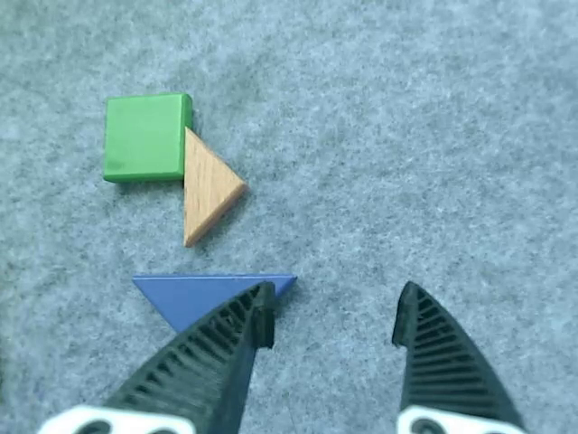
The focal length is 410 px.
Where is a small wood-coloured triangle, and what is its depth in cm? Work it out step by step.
Pixel: (209, 185)
Edges: (184, 187), (247, 187)
Size in the image = 247 - 184 = 63 px
True size ≈ 2.5 cm
Depth = focal length · true size / size in the image = 410 · 2.5 / 63 = 16.3 cm
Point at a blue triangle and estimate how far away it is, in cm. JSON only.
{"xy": [203, 293], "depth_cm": 15.6}
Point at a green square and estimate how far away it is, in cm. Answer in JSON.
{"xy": [145, 136], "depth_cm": 16.7}
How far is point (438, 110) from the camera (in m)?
0.159
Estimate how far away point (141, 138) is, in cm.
16.7
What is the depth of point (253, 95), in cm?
17.2
